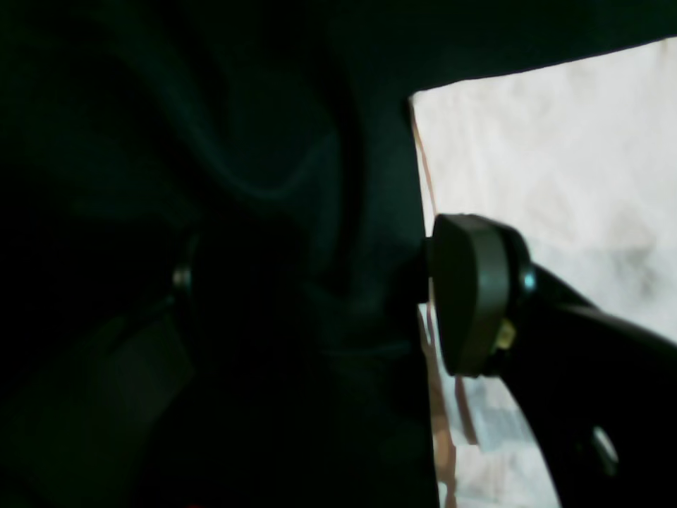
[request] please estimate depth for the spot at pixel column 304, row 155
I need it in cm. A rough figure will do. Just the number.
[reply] 18
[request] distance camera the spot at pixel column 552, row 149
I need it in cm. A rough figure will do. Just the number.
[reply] 16
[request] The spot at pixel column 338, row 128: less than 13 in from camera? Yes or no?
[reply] yes
